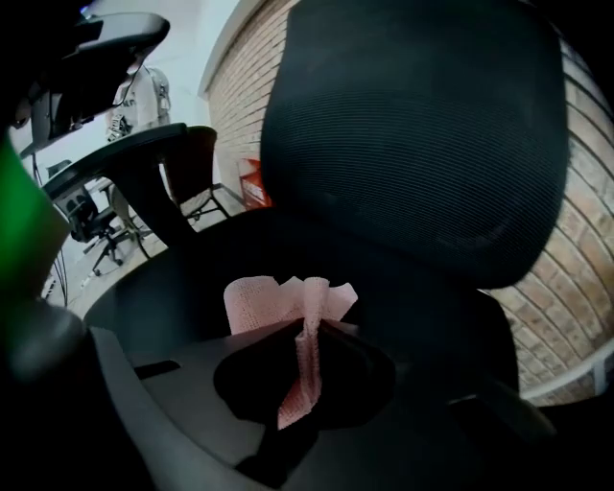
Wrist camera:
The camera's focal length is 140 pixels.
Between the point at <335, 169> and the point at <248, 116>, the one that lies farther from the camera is the point at <248, 116>.
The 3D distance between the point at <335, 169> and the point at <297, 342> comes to 220 mm.
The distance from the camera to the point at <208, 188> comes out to 650 mm.
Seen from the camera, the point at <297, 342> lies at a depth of 89 mm.
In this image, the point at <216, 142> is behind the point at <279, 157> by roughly 1376 mm.
